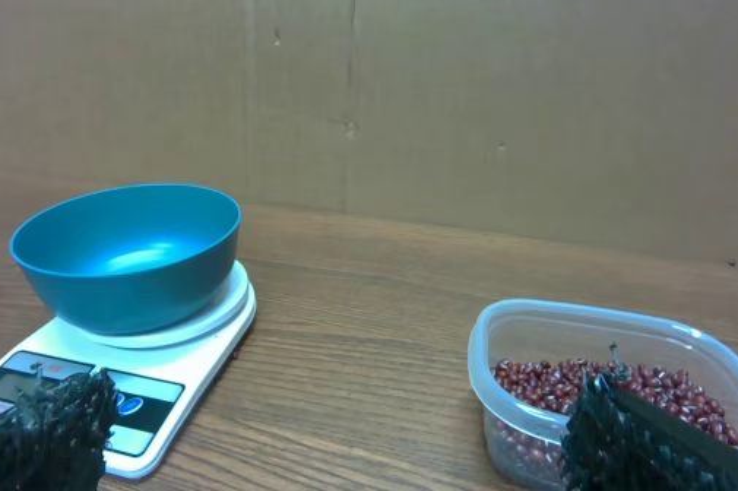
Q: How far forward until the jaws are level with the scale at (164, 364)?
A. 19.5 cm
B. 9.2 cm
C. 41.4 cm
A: A.
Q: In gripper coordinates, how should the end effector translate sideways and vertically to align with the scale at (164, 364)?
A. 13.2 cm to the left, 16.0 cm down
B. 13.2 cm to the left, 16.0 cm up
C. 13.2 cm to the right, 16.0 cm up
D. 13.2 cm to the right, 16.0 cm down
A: A.
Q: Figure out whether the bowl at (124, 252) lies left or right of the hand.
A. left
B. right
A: A.
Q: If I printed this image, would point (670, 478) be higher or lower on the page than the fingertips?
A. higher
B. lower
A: B.
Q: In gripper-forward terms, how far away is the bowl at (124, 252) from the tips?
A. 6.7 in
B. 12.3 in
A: B.
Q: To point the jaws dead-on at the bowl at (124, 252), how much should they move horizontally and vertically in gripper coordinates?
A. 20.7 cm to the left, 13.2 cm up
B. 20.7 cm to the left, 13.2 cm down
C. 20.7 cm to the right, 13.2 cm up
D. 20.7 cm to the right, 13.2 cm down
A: B.
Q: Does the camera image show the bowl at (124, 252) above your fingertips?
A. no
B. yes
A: B.
